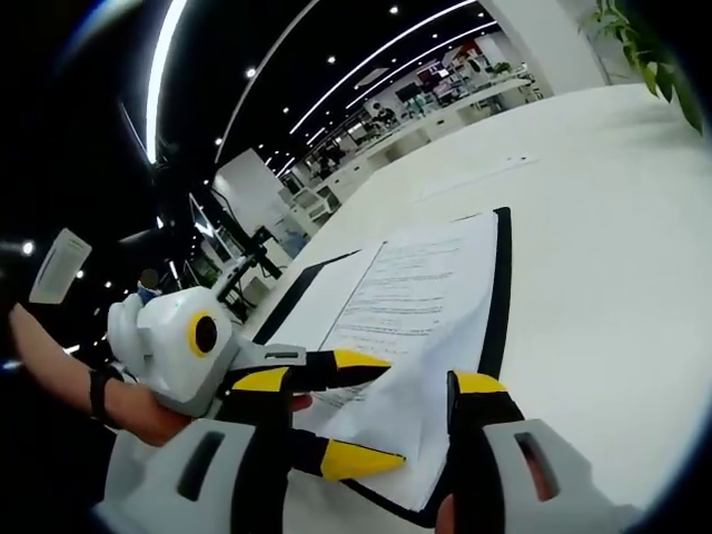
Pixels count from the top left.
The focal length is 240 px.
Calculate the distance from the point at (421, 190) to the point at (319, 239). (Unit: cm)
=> That's roughly 36.9 centimetres.
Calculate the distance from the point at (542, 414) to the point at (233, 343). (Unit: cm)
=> That's roughly 21.3 centimetres.
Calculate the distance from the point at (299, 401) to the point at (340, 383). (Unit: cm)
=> That's roughly 5.2 centimetres.
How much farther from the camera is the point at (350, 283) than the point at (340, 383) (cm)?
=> 18.4 centimetres, approximately.
